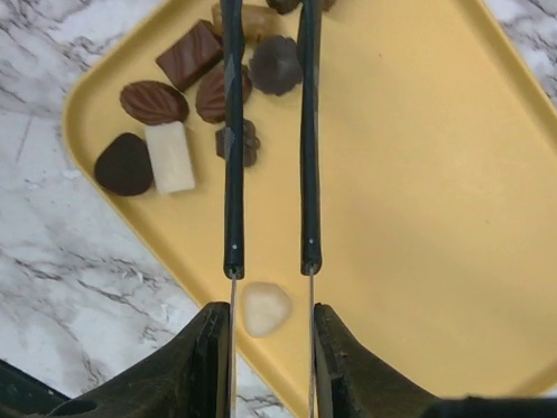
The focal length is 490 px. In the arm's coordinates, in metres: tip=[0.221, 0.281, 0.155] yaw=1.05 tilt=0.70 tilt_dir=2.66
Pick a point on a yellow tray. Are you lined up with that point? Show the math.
Yellow tray: at (484, 204)
Spot straight below the gripper: (291, 242)
Error right in the image: about 0.111 m
Error up in the image: about 0.021 m
Image right, in the arm's axes = (cos(yaw), sin(yaw)) = (cos(1.05), sin(1.05)) = (0.498, 0.867)
Image up, in the arm's axes = (-sin(yaw), cos(yaw)) = (-0.867, 0.498)
Move = error right * image right + error up * image up = 0.111 * (0.498, 0.867) + 0.021 * (-0.867, 0.498) = (0.037, 0.107) m
Goal = tip + move = (0.221, 0.281) + (0.037, 0.107) = (0.258, 0.388) m
Length of the move = sqrt(0.037^2 + 0.107^2) = 0.113 m
Lined up (within 0.02 m)? 0.113 >= 0.02, so no
